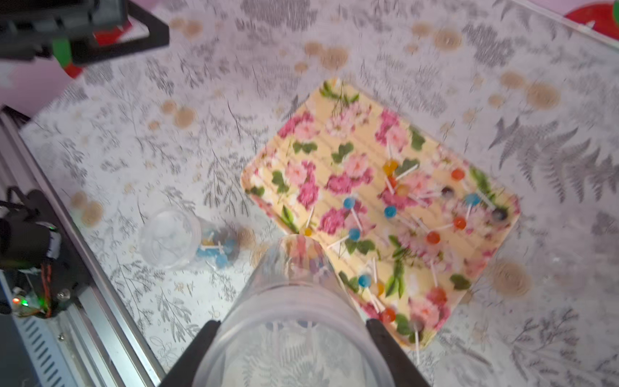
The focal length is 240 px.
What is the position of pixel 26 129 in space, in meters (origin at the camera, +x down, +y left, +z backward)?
(-0.114, 0.540, -0.421)

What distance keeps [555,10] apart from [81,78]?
830 millimetres

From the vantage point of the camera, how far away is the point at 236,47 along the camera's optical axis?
1.423 ft

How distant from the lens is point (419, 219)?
12.54 inches

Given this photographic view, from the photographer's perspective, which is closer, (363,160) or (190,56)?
(363,160)

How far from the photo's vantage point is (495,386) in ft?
0.882

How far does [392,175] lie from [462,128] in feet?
0.393

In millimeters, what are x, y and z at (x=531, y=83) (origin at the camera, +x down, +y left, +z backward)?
(-144, -312, -370)

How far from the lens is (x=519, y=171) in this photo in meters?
0.334

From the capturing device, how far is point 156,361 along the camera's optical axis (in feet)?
0.967

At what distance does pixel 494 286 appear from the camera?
0.973 feet

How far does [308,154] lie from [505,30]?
0.353m

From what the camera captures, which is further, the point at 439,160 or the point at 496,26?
the point at 496,26

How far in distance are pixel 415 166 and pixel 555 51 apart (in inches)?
10.54

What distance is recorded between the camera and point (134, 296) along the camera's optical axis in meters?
0.319

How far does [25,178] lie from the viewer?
38.5 centimetres

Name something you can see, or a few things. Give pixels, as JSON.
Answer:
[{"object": "clear jar", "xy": [286, 283]}]

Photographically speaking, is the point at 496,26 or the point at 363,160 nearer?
the point at 363,160
